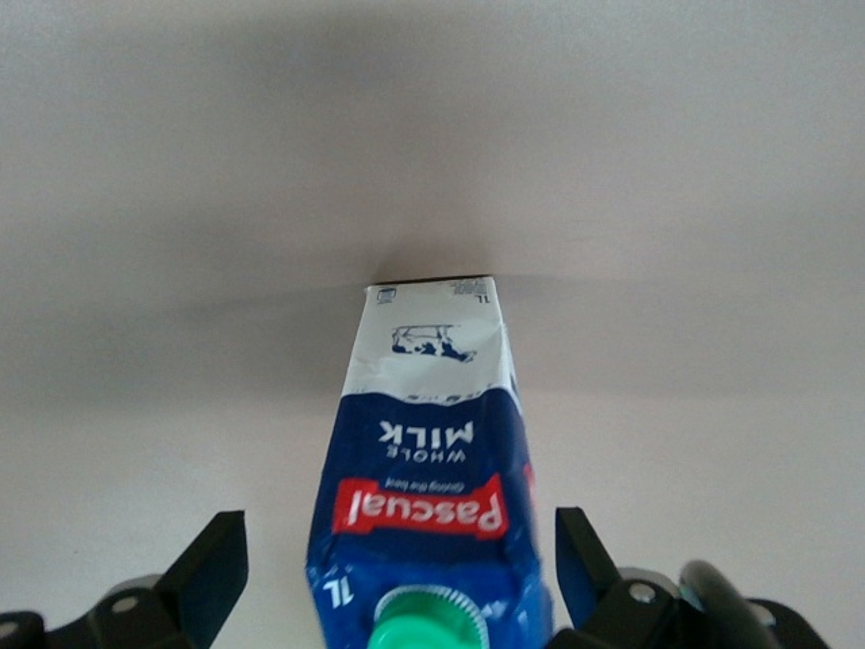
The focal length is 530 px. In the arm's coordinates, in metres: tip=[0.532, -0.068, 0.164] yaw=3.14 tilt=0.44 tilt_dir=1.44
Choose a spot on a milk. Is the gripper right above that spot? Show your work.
Milk: pixel (430, 448)
Spot straight below the gripper: (418, 381)
Error right in the picture ≈ 0.007 m
Error up in the picture ≈ -0.005 m
Picture right, in the arm's axes = (cos(yaw), sin(yaw)) = (cos(3.14), sin(3.14)) = (-1.000, 0.002)
Picture up, in the arm's axes = (-sin(yaw), cos(yaw)) = (-0.002, -1.000)
Move = error right × picture right + error up × picture up = 0.007 × (-1.000, 0.002) + (-0.005) × (-0.002, -1.000) = (-0.007, 0.005) m
Goal = tip + move = (0.532, -0.068) + (-0.007, 0.005) = (0.525, -0.063) m
Distance to move = √((-0.007)² + 0.005²) = 0.009 m
Lined up (within 0.02 m)? 0.009 < 0.02, so yes
